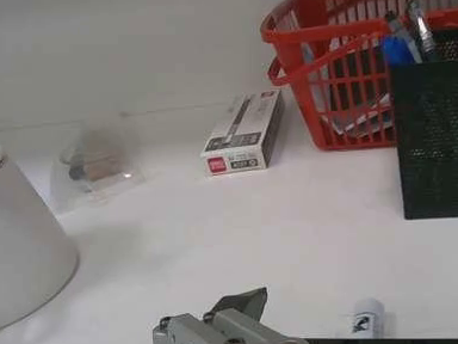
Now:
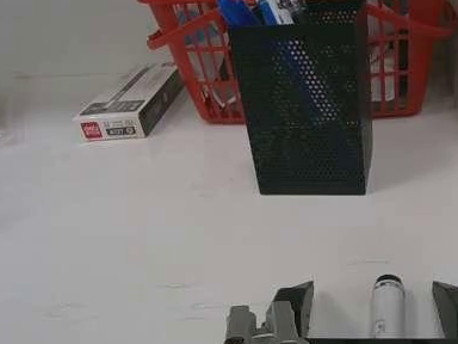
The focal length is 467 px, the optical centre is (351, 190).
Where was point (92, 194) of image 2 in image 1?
[239, 227]
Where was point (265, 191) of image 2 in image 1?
[410, 216]
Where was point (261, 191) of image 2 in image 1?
[406, 216]
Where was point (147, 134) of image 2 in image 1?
[267, 165]
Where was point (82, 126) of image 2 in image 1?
[209, 161]
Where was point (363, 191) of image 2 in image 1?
out of view
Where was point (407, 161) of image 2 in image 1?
out of view
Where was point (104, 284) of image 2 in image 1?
[287, 315]
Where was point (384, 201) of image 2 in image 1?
out of view
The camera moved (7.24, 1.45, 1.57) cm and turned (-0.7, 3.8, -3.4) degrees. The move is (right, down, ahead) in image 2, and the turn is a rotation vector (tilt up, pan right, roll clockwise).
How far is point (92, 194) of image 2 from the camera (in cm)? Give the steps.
Same point in image 1: (239, 227)
Lens distortion: small
Corrected for the turn = (239, 227) rotated by (0.7, -3.8, 3.4) degrees = (204, 214)
Parallax in x = 204 - 92 = 112 px
Pixels from centre = 204 - 351 = -147 px
Depth = (focal length · move right - pixels from centre · move ahead) / parallax = (467 · 7.24 - (-147) · 1.57) / 112 = (3381.08 - (-230.79)) / 112 = 3611.87 / 112 = 32.2 cm
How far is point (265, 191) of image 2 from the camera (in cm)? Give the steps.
Same point in image 1: (410, 216)
Lens distortion: small
Corrected for the turn = (410, 216) rotated by (0.7, -3.8, 3.4) degrees = (377, 213)
Parallax in x = 377 - 265 = 112 px
Pixels from centre = 377 - 351 = 26 px
Depth = (focal length · move right - pixels from centre · move ahead) / parallax = (467 · 7.24 - 26 · 1.57) / 112 = (3381.08 - 40.82) / 112 = 3340.26 / 112 = 29.8 cm
